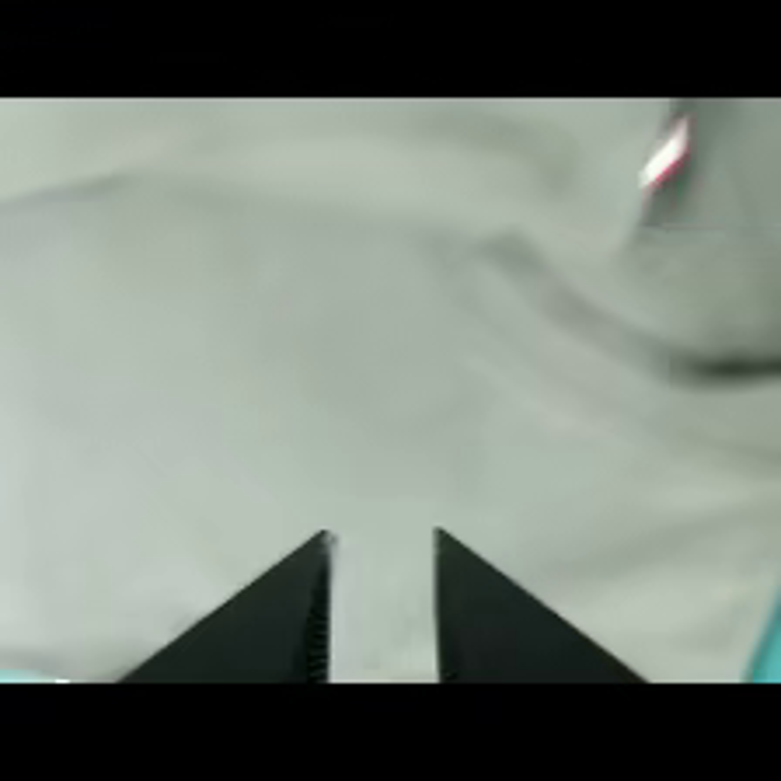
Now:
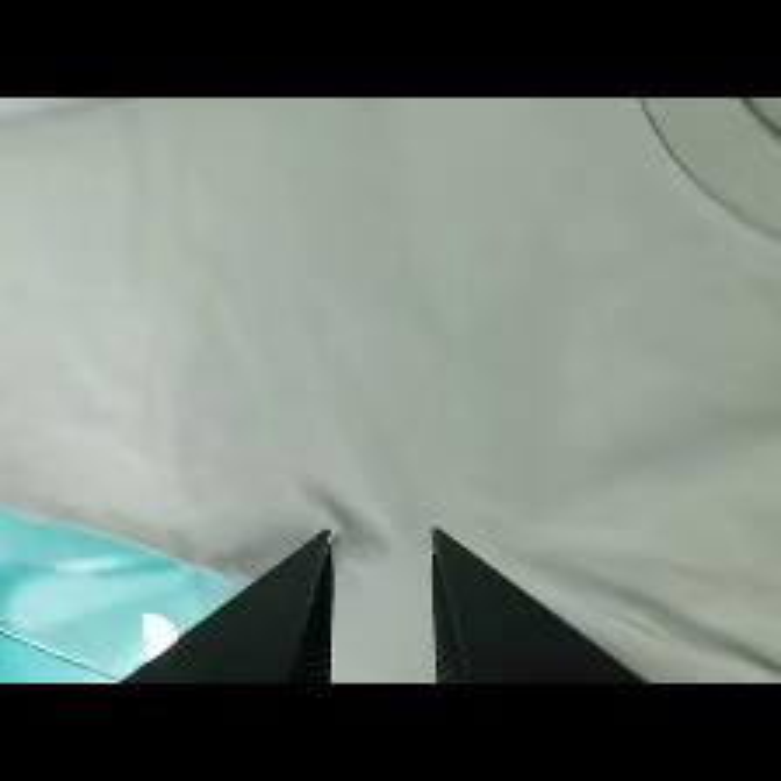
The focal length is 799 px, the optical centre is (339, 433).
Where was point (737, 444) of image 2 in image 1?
[577, 588]
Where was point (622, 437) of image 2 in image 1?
hidden
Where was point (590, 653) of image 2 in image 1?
on the gripper
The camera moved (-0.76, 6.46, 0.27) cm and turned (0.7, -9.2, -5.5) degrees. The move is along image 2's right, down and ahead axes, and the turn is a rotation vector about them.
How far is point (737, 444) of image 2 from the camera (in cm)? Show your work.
Same point in image 1: (577, 588)
Lens distortion: small
With the camera's turn undone = (577, 588) rotated by (-0.7, 9.2, 5.5) degrees = (708, 638)
Shift in y = 638 − 444 = 194 px
Pixels from centre = 638 − 433 = 205 px
Depth = (focal length × move down − pixels from centre × move ahead) / shift = (799 × 6.46 − 205 × 0.27) / 194 = (5161.54 − 55.35) / 194 = 5106.19 / 194 = 26.3 cm
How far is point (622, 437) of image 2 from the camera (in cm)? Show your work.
Same point in image 1: hidden, so can't triangulate
Depth ≈ 28.1 cm
